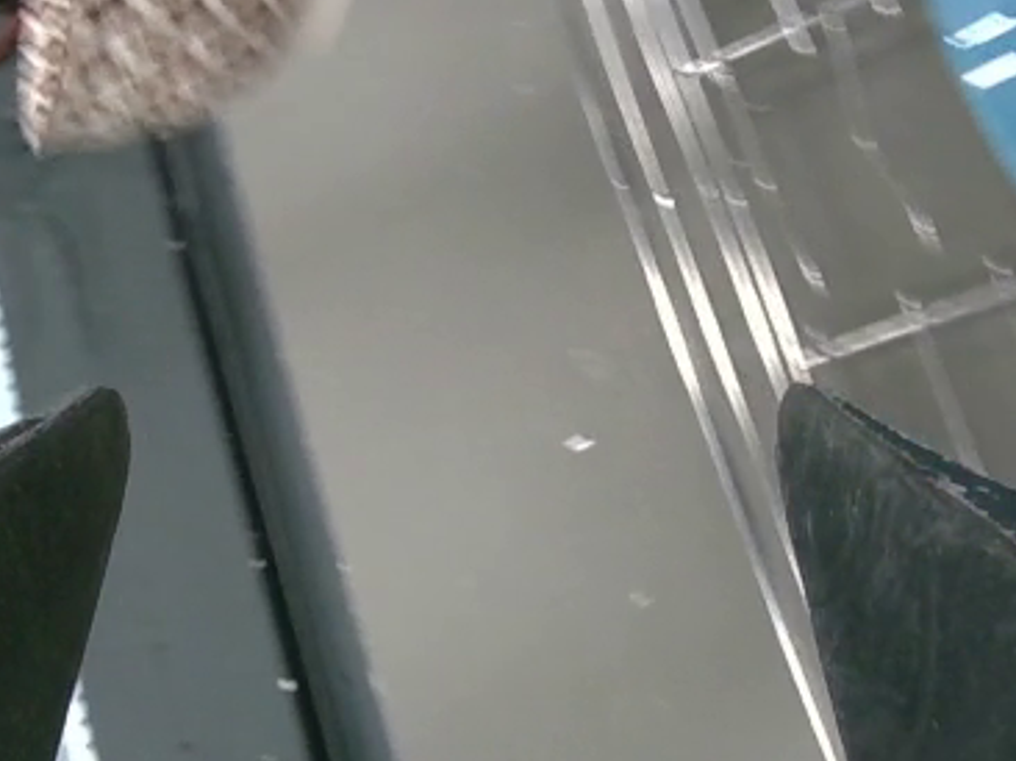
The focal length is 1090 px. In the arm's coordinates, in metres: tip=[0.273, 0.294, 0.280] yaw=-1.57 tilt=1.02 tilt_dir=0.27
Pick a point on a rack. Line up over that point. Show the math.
Rack: pixel (700, 90)
Where the gripper would land: (749, 387)
Offset right in the picture ≈ -0.016 m
Offset up in the picture ≈ 0.111 m
Picture right, in the arm's axes = (cos(yaw), sin(yaw)) = (cos(-1.57), sin(-1.57)) = (0.001, -1.000)
Picture up, in the arm's axes = (-sin(yaw), cos(yaw)) = (1.000, 0.001)
Move = offset right × picture right + offset up × picture up = -0.016 × (0.001, -1.000) + 0.111 × (1.000, 0.001) = (0.111, 0.016) m
Goal = tip + move = (0.273, 0.294) + (0.111, 0.016) = (0.384, 0.310) m
Length of the move = √(0.111² + 0.016²) = 0.112 m
Lined up before moving (within 0.02 m)? 0.112 ≥ 0.02, so no
